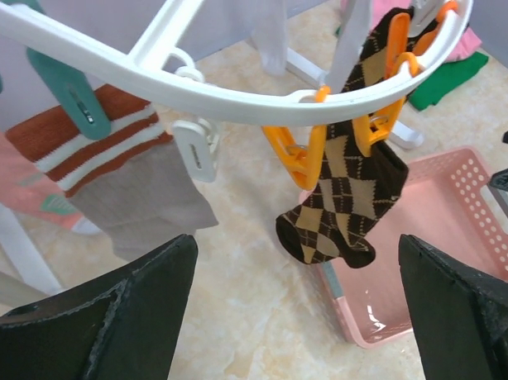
What is the distance between the camera and the orange clip at pixel (300, 159)? (Unit: cm)
=> around 20cm
